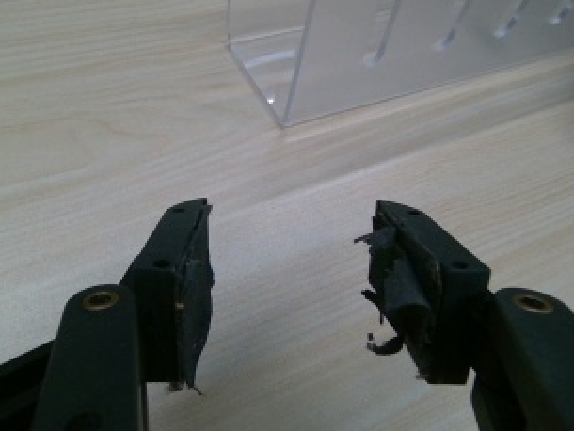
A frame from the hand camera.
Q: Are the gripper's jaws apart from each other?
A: Yes, they are apart.
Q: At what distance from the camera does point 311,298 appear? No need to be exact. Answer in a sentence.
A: From the viewpoint of this photo, point 311,298 is 15 cm away.
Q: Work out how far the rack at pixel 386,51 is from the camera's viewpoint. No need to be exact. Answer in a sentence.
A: The rack at pixel 386,51 appears at a camera distance of 18 cm.
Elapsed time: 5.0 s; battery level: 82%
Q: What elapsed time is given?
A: The elapsed time is 5.0 s.
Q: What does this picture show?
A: A black two-fingered gripper with worn, torn pads is held open above a pale wood-grain surface, with a clear plastic slotted object behind it.
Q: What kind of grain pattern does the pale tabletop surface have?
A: Wood
